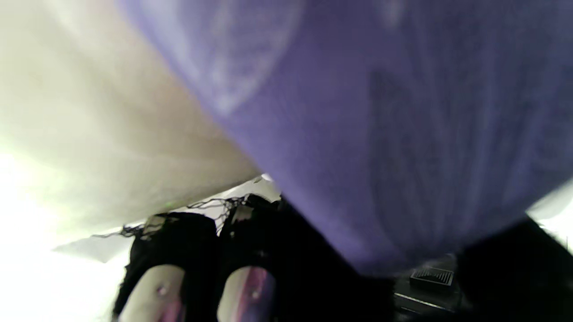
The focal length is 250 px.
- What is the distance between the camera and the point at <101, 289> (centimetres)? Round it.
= 57
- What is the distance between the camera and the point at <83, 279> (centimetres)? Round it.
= 53
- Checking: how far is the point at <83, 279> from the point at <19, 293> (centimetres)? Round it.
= 11
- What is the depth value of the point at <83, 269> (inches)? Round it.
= 21
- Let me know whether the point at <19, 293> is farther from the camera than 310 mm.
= yes
